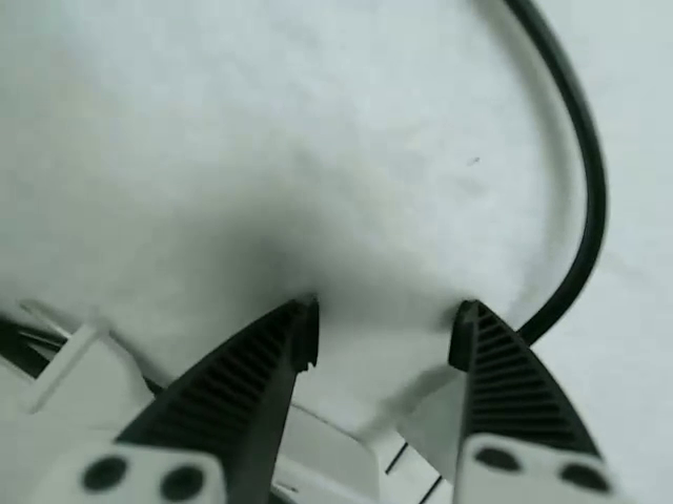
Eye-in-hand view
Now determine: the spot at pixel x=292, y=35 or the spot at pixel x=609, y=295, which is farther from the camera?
spot at pixel x=609, y=295
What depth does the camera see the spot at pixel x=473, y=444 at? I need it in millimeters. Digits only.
80
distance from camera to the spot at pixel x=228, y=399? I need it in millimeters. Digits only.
91
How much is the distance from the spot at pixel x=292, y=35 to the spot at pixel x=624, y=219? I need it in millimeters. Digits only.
101
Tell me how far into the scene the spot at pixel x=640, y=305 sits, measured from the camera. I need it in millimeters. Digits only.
149
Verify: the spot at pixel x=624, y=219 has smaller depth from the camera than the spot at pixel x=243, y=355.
No
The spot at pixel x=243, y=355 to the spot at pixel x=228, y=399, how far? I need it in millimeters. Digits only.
13
